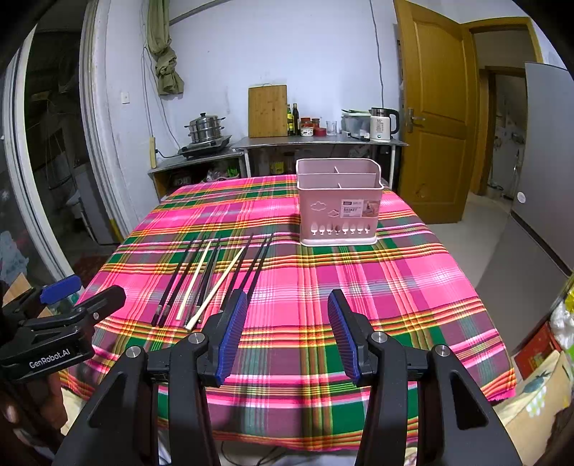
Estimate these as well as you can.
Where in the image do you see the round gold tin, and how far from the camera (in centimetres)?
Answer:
I can't spot any round gold tin.
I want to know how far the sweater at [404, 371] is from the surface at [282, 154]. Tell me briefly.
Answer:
No sweater in view, so I can't say.
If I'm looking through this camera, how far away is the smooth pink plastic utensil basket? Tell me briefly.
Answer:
The smooth pink plastic utensil basket sits about 36.3 cm away.
